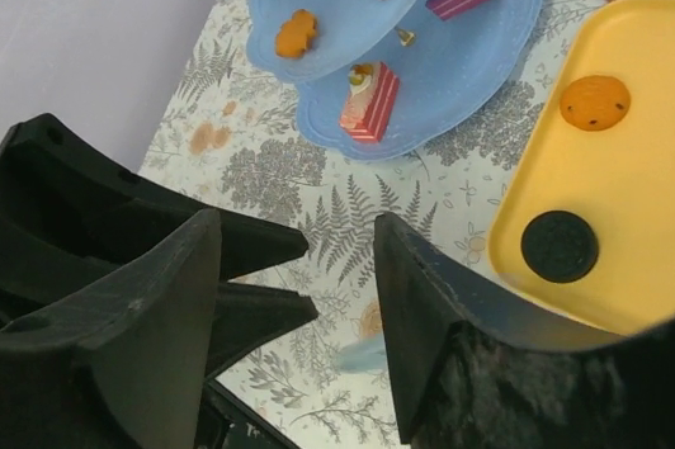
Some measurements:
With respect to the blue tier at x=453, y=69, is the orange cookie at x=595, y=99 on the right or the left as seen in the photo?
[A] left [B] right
[B] right
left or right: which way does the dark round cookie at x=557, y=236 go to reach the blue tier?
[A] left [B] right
[A] left
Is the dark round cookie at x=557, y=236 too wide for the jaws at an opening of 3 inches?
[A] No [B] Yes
[A] No
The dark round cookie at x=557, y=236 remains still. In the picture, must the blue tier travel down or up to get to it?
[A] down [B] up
[A] down
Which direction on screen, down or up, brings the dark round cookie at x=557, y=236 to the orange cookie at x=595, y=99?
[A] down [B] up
[B] up
